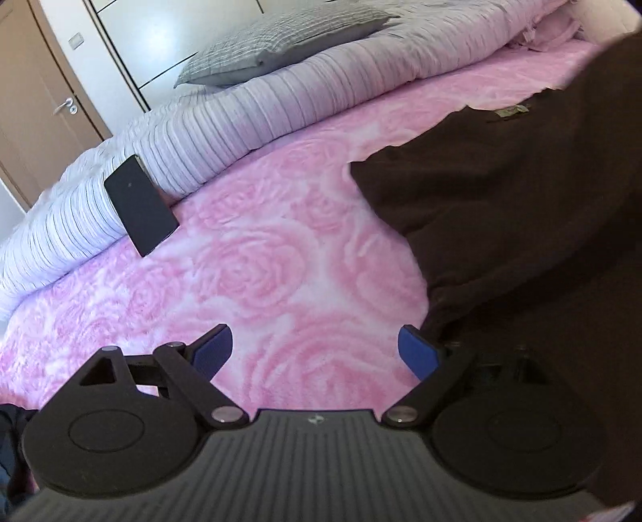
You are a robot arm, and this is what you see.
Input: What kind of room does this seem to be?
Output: A bedroom
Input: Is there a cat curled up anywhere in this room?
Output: No, there is no cat in view.
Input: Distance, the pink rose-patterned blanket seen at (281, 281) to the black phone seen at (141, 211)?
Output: 0.280 m.
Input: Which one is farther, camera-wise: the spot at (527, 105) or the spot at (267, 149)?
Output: The spot at (267, 149).
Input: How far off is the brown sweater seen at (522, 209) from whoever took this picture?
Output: 0.188 m.
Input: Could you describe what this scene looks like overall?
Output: A bed with pink floral bedding takes up most of the view, with a pale ribbed cover and a grey pillow toward the back. A dark phone and a brown garment lie on it, and a door is visible in the background. The black gripper with blue-tipped fingers sits at the bottom.
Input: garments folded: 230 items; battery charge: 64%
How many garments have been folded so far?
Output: 230 items
